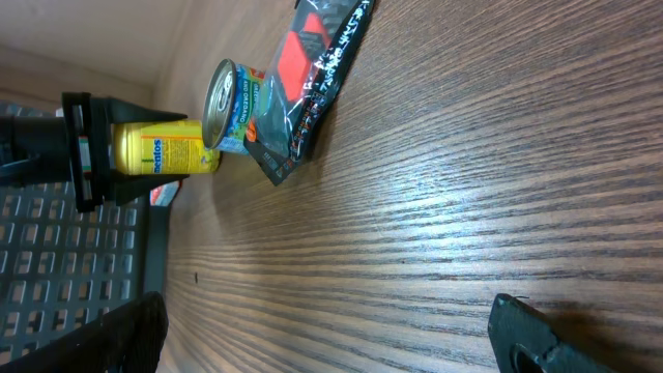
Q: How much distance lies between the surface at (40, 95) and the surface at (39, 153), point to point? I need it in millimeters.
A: It's about 787 mm.
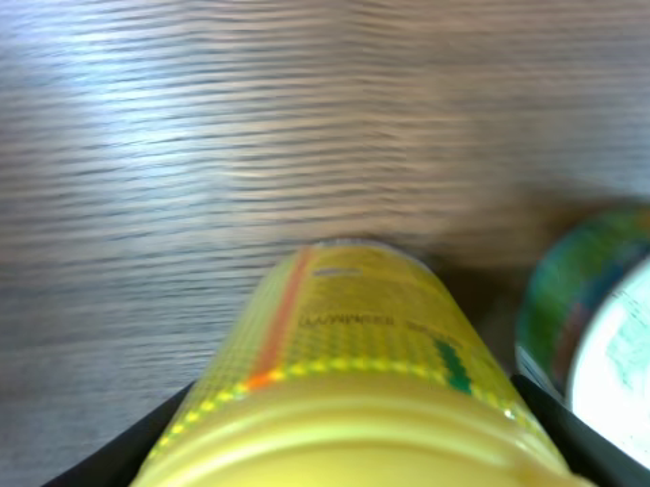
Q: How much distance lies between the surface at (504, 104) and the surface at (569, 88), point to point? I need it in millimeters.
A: It's about 17 mm.
